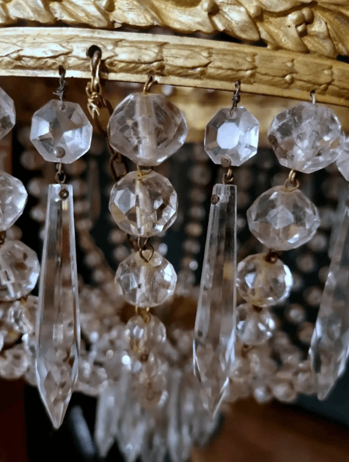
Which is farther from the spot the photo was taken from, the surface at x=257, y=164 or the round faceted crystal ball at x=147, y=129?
surface at x=257, y=164
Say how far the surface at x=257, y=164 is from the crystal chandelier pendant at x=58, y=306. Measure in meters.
0.101
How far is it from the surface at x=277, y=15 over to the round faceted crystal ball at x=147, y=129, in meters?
0.048
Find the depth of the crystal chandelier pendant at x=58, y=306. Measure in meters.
0.189
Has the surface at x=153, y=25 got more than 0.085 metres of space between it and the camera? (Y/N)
Y
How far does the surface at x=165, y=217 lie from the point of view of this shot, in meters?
0.186
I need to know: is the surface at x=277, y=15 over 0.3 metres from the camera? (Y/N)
N
